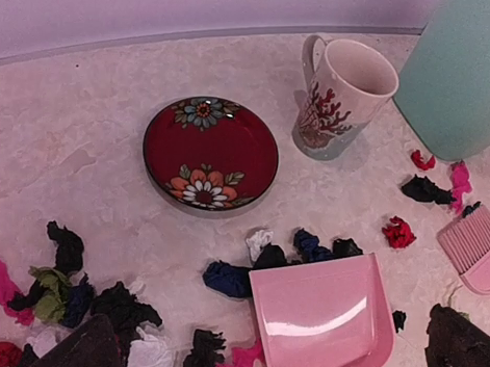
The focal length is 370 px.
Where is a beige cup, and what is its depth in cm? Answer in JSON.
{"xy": [352, 66], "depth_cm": 43.5}
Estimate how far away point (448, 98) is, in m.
0.483
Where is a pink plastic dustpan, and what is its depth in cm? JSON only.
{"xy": [326, 325], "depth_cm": 34.1}
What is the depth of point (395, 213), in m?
0.463
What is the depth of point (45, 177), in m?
0.361
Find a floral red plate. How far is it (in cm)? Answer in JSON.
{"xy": [210, 153], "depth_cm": 43.2}
